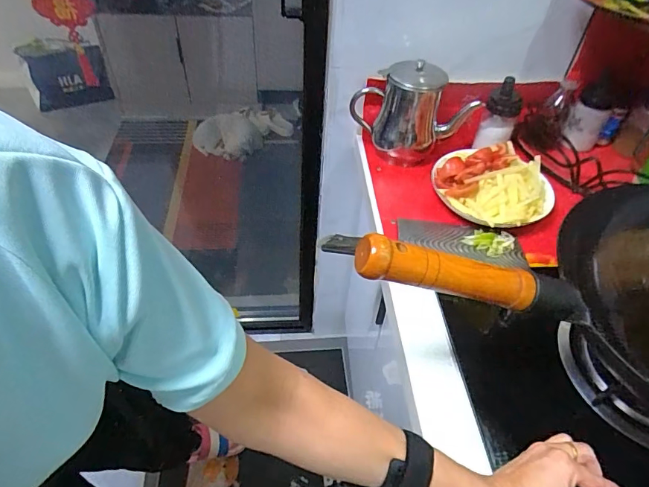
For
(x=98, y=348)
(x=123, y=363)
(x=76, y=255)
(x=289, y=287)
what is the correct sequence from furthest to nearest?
(x=289, y=287), (x=123, y=363), (x=98, y=348), (x=76, y=255)

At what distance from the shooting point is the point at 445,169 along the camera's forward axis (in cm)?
71.1

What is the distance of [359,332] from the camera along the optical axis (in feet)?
4.506

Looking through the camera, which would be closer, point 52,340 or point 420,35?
point 52,340

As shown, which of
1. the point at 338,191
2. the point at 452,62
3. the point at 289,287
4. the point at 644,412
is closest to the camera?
the point at 644,412

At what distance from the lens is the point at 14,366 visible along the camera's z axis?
0.612 ft

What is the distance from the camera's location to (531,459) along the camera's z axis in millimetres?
374

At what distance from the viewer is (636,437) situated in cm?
47.5

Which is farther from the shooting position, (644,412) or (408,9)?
(408,9)

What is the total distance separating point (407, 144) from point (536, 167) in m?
0.225

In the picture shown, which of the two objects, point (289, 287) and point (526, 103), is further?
point (289, 287)

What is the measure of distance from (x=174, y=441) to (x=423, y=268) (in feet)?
3.495

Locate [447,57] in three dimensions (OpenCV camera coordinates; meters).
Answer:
(0.337, -0.509, 1.168)

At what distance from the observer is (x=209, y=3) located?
82.05 inches

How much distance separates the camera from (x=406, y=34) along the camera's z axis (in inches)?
46.13

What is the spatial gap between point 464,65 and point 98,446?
4.551ft

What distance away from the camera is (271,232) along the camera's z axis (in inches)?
77.64

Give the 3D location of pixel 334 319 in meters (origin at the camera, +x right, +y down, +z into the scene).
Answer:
(0.032, 0.242, 1.350)

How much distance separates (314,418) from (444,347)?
0.249 m

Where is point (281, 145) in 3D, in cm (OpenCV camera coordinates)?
(-21.1, -48.3, 210.3)

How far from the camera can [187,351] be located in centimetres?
24.3

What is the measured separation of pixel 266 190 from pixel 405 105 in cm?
137.7

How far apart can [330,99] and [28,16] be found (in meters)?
0.555
